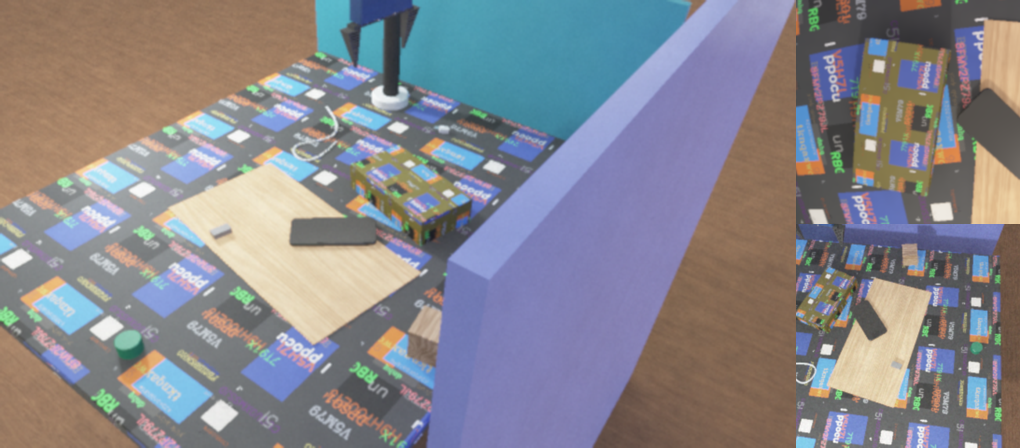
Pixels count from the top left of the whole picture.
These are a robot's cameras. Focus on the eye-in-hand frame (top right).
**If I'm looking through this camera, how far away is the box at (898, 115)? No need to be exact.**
17in.

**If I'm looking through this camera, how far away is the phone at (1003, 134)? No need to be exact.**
18in.

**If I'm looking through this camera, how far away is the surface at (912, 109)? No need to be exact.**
17in.

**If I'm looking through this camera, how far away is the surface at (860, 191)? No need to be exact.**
21in.

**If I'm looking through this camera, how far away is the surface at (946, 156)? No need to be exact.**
19in.

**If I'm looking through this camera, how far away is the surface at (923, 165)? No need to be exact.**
17in.

